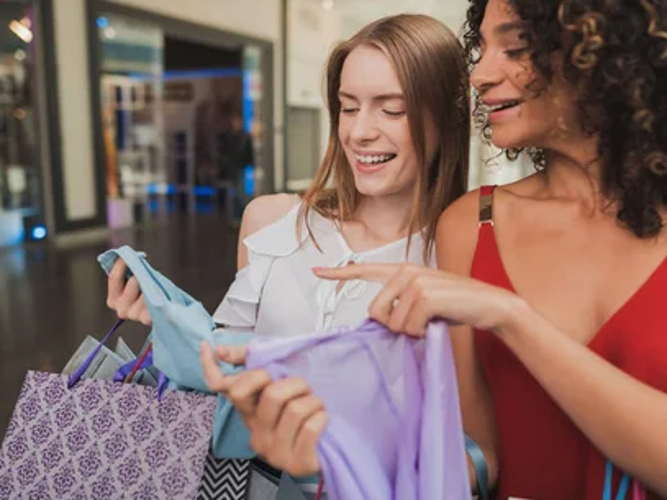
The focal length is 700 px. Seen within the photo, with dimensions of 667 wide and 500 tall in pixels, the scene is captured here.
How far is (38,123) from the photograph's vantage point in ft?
26.5

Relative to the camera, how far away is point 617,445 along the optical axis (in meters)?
0.79

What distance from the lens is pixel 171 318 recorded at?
104cm

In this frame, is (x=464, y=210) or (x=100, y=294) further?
(x=100, y=294)

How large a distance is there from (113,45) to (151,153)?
1834 millimetres

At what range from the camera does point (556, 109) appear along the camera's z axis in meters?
0.96

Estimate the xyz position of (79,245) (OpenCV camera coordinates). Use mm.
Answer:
(-3041, -58, 8351)

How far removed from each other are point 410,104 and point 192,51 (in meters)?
13.4

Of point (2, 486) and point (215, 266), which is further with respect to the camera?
point (215, 266)

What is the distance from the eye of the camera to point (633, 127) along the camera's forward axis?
2.93 feet

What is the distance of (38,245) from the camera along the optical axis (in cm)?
810

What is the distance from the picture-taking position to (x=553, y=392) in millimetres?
801

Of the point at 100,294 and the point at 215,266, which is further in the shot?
the point at 215,266

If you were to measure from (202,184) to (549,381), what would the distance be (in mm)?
12858

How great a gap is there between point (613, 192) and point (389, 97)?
501 millimetres

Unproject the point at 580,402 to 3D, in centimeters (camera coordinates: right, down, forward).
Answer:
(27, 17, 79)

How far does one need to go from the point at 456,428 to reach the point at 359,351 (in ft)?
0.49

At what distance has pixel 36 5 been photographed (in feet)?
25.4

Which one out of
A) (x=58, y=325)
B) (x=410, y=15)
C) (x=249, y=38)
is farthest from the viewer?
(x=249, y=38)

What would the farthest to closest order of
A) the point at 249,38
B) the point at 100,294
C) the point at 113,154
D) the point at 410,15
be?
the point at 249,38
the point at 113,154
the point at 100,294
the point at 410,15

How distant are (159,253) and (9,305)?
233 centimetres

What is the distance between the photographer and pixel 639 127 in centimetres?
89

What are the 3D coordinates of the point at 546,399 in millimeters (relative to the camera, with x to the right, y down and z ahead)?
(293, 206, 978)
